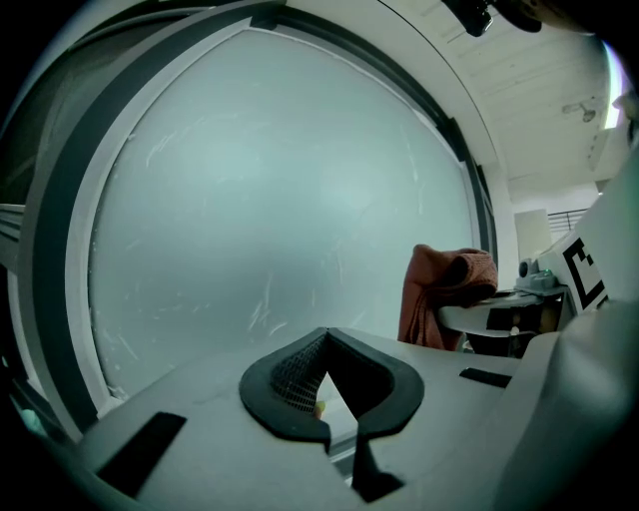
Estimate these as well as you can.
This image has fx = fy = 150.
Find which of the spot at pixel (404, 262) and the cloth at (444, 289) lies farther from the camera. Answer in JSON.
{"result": "spot at pixel (404, 262)"}
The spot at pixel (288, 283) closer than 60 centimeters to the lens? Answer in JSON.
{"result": true}
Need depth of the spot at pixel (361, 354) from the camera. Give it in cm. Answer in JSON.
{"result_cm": 7.1}
